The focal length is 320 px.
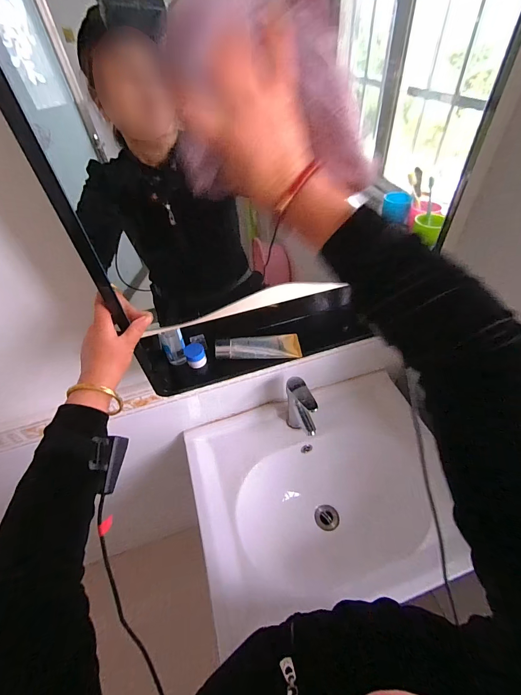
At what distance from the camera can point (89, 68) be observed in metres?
0.608

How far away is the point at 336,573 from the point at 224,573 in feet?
1.097

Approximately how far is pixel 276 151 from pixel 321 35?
0.103m

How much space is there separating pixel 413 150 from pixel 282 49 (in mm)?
1020

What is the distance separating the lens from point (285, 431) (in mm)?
876

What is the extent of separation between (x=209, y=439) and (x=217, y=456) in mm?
50

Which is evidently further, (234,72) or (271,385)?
(271,385)

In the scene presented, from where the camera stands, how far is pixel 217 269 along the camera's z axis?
2.932 ft

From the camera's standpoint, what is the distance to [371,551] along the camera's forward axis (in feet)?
2.621

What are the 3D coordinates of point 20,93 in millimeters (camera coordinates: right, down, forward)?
(-1100, -1162, 1448)

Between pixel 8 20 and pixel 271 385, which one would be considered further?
pixel 8 20

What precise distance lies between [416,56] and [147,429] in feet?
4.361

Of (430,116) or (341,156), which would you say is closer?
(341,156)

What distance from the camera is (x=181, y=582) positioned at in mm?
795

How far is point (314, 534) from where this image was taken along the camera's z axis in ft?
2.738

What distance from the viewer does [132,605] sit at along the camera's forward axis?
0.731 metres

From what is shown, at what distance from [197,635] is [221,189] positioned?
0.957 m

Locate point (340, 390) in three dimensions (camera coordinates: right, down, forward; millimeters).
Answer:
(222, 121, 882)

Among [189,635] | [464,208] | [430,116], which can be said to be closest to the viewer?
[464,208]

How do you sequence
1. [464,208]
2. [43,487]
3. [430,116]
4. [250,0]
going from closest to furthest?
1. [250,0]
2. [43,487]
3. [464,208]
4. [430,116]

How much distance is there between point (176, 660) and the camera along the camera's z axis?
72.2cm

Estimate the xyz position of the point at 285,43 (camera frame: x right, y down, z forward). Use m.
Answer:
(0.020, -0.240, 0.250)

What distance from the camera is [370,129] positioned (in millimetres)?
1283
